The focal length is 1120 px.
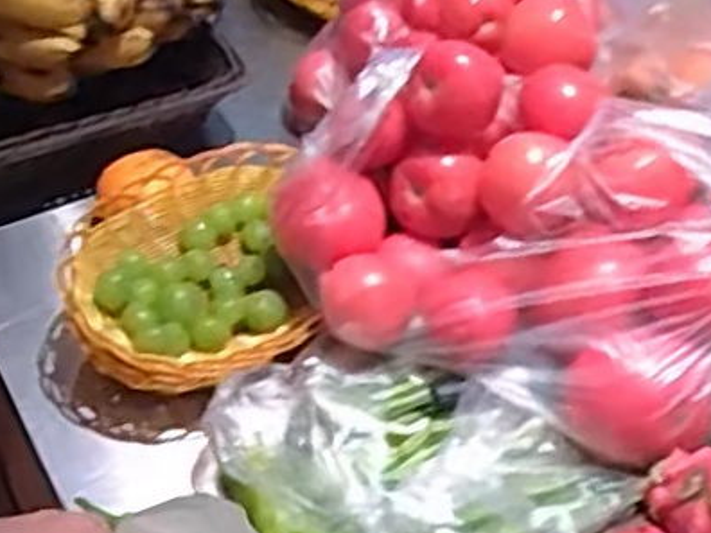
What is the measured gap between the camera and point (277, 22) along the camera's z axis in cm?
114.8

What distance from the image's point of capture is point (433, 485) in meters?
0.670

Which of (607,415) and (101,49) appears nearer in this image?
(607,415)

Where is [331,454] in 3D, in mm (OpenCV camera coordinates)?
(-16, 118, 704)

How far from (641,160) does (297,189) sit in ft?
0.752

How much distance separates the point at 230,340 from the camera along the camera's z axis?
79.0 centimetres

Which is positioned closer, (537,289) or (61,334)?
(537,289)

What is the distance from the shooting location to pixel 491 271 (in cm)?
73.9

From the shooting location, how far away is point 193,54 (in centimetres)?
102.6

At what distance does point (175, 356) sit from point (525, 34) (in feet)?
1.292

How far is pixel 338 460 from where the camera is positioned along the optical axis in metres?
0.699

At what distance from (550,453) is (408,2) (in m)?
0.458

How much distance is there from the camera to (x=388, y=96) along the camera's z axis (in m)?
0.778

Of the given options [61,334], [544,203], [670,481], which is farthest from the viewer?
[61,334]

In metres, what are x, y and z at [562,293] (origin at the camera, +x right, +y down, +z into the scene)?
(0.131, 0.017, 0.726)

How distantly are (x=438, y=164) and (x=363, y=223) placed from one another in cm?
6.6

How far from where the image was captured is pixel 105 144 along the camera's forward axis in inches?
35.41

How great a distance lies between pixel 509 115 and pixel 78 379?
14.35 inches

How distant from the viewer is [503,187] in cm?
75.6

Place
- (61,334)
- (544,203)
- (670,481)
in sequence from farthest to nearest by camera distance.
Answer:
1. (61,334)
2. (544,203)
3. (670,481)

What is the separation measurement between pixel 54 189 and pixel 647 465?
0.503 meters

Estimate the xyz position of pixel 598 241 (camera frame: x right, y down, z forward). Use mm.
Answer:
(154, -16, 727)
